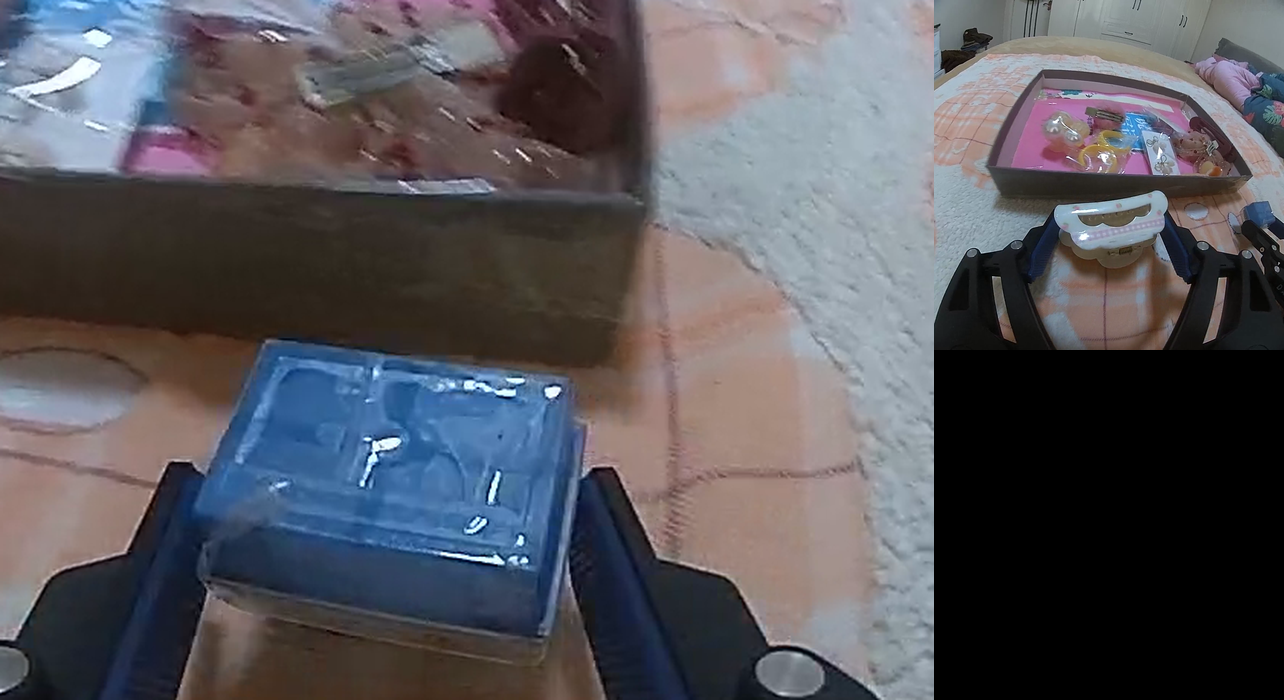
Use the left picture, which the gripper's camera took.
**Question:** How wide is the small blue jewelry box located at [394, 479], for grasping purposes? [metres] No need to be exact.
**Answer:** 0.04m

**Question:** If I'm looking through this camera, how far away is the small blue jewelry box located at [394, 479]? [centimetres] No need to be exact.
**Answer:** 10cm

